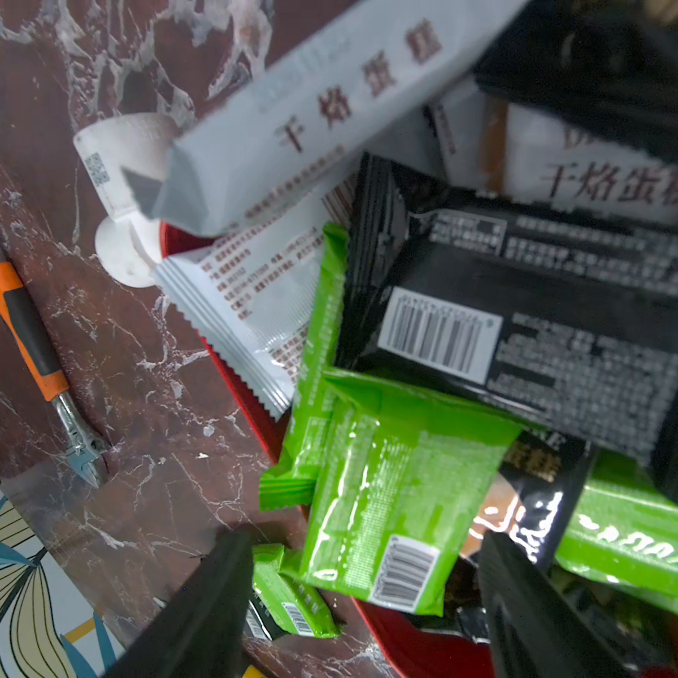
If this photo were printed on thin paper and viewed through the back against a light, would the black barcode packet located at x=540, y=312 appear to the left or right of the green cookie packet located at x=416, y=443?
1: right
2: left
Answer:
2
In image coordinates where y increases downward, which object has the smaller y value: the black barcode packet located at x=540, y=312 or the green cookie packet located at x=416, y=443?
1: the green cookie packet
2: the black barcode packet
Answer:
2
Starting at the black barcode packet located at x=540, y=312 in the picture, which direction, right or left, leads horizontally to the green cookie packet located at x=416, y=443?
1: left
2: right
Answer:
1
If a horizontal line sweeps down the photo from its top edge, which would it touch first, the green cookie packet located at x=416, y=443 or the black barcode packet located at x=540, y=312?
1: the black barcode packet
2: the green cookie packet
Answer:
1
